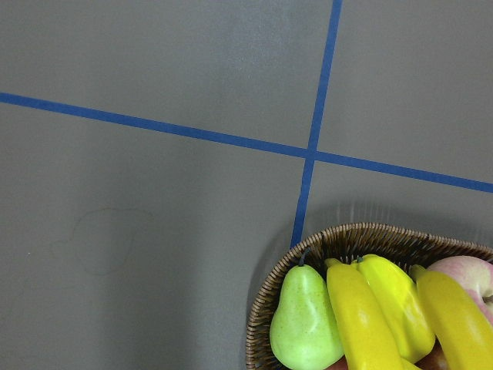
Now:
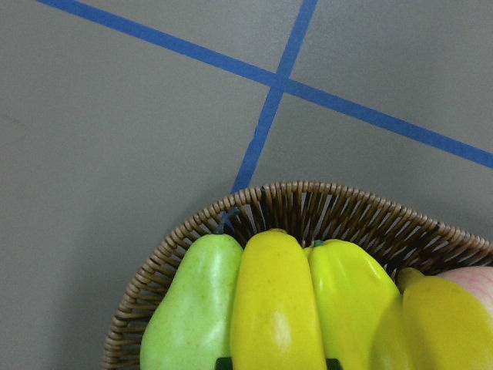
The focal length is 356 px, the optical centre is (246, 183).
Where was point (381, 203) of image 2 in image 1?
[393, 230]
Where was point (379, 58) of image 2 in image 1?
[372, 127]
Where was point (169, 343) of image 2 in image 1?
[293, 334]
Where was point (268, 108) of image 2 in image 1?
[307, 172]
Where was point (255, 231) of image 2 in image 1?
[318, 258]
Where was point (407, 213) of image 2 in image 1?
[408, 232]
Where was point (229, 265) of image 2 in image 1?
[314, 284]
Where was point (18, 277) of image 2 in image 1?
[165, 313]
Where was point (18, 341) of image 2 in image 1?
[174, 354]
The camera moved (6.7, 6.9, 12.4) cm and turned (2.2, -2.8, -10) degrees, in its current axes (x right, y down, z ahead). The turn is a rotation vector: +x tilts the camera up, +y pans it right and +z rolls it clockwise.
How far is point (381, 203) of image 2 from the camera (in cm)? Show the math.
Match in image 1: (393, 230)
Lens distortion: small
Corrected for the turn = (393, 230) rotated by (-2.2, 2.8, 10) degrees = (403, 272)
Disparity in y = 272 - 203 = 69 px
Pixels from centre = 272 - 183 = 89 px
Depth = (focal length * move down - pixels from centre * move ahead) / disparity = (356 * 6.9 - 89 * 12.4) / 69 = (2456.4 - 1103.6) / 69 = 1352.8 / 69 = 19.6 cm
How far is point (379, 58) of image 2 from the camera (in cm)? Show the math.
Match in image 1: (372, 127)
Lens distortion: small
Corrected for the turn = (372, 127) rotated by (-2.2, 2.8, 10) degrees = (398, 164)
Disparity in y = 164 - 58 = 106 px
Pixels from centre = 164 - 183 = -19 px
Depth = (focal length * move down - pixels from centre * move ahead) / disparity = (356 * 6.9 - (-19) * 12.4) / 106 = (2456.4 - (-235.6)) / 106 = 2692 / 106 = 25.4 cm
